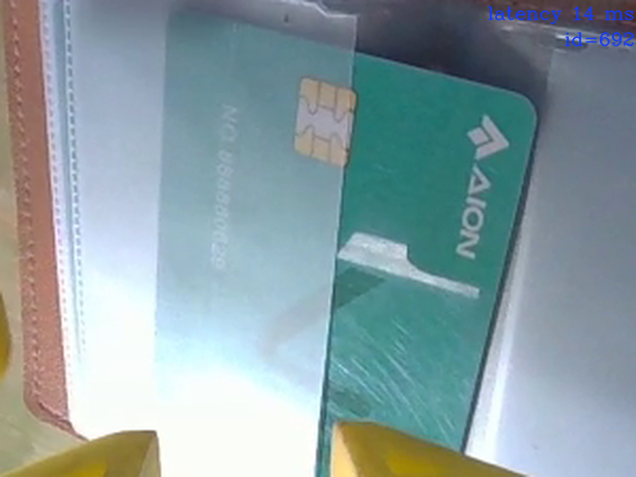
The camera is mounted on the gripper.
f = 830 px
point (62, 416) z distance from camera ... 175 millimeters
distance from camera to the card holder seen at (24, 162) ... 160 millimeters
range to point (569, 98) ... 94 millimeters
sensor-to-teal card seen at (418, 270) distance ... 111 millimeters
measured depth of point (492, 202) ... 102 millimeters
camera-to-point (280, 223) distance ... 120 millimeters
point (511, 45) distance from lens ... 95 millimeters
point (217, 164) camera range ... 122 millimeters
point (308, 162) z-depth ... 113 millimeters
